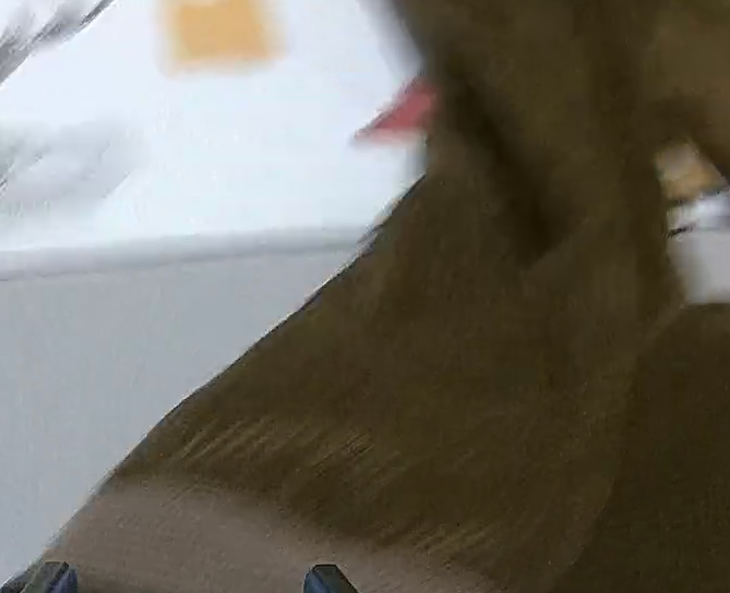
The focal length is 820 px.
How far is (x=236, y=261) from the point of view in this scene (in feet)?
1.140

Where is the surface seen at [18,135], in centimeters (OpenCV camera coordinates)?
(-17.0, -8.4, 37.5)

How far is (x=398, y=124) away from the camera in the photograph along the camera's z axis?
0.416 m

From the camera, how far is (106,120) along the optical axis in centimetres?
38.8

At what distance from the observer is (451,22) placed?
43.0cm

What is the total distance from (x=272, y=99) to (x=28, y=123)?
0.412 ft

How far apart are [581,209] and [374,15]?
0.656ft

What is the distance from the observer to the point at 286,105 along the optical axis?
16.22 inches

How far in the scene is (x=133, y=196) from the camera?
361 millimetres

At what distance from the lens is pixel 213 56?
0.428 meters

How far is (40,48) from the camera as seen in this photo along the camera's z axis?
1.366 ft

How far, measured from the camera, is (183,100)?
404 millimetres

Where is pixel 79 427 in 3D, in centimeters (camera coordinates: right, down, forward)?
(-10.7, 4.9, 29.0)

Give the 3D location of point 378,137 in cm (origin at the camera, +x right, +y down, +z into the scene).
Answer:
(0.8, -8.0, 40.7)

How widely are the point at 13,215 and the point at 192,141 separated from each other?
95mm
